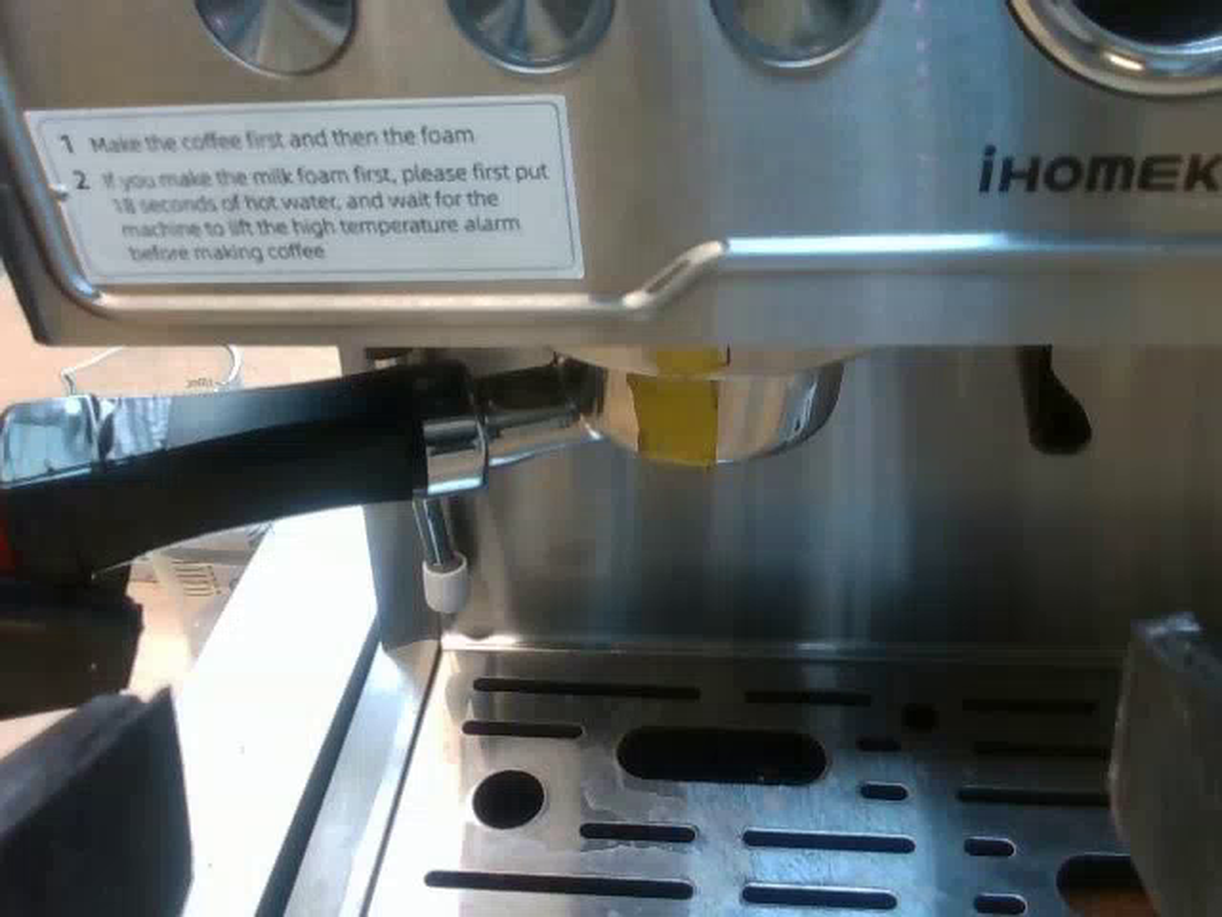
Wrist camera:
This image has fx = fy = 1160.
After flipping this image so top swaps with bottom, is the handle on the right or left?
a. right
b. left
b
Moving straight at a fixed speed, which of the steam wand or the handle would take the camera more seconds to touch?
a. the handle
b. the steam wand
b
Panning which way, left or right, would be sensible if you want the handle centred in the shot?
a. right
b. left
b
